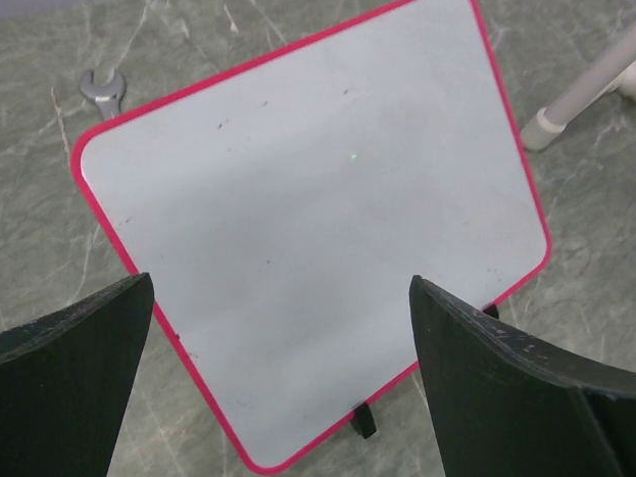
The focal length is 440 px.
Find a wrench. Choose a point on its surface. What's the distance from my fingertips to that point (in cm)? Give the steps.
Where the fingertips would meet: at (279, 286), depth ≈ 14.9 cm
Wrench: at (105, 94), depth ≈ 47.5 cm
Ahead = object depth - fingertip depth = 47.5 - 14.9 = 32.6 cm
Right of the fingertips ≈ -20.3 cm
Down from the fingertips ≈ -16.9 cm
Distance = √(ahead² + right² + down²) = √(32.6² + (-20.3)² + (-16.9)²) = 42.0 cm
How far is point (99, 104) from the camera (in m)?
0.472
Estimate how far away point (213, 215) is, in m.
0.300
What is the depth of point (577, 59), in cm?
59.7
